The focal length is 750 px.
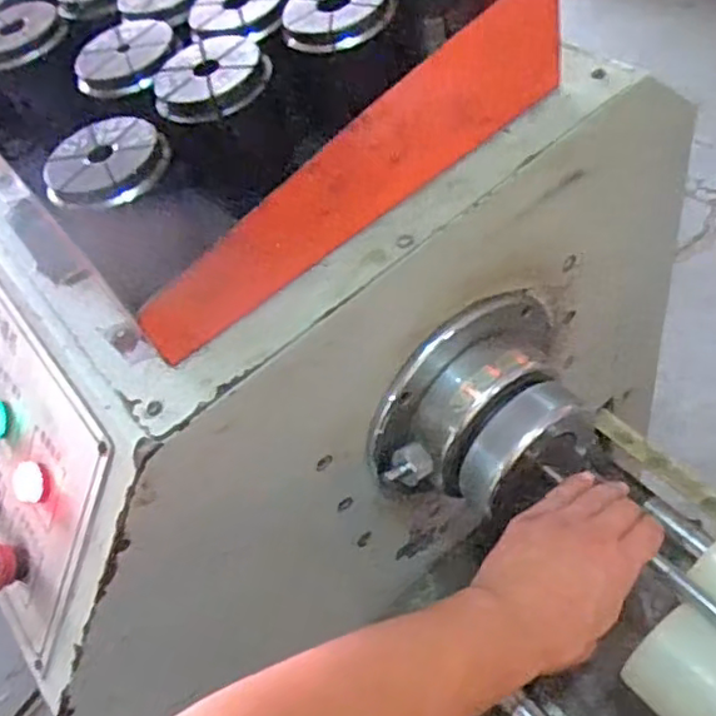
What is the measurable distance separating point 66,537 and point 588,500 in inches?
14.11

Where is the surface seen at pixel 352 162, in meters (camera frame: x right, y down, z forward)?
(-0.003, -0.122, 0.472)

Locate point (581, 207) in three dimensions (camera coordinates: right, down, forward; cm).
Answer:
(17.4, -11.8, 58.8)

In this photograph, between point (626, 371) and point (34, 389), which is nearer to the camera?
point (34, 389)

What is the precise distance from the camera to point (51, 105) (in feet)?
1.864

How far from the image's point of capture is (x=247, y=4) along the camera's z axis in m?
0.514

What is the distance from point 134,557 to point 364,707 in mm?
201

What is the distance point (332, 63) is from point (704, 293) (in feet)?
4.886

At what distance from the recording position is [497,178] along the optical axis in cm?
51.3

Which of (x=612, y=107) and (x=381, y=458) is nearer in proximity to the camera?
(x=612, y=107)

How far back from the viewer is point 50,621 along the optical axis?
534 millimetres

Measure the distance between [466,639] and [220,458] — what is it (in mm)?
191

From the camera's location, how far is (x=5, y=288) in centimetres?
57.3

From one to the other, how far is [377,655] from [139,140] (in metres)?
0.314

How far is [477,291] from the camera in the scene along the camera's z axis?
1.851ft

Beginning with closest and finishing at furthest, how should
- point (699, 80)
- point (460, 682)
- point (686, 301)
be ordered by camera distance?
point (460, 682)
point (686, 301)
point (699, 80)

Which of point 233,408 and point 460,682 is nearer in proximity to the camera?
point 460,682

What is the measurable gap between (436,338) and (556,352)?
0.179 m

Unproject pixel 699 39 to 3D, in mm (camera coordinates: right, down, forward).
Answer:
(1111, -1036, 2462)

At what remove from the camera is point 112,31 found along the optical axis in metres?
0.529

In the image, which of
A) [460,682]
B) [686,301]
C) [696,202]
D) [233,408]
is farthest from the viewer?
[696,202]

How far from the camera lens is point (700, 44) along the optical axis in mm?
2468

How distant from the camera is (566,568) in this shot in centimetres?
47.3
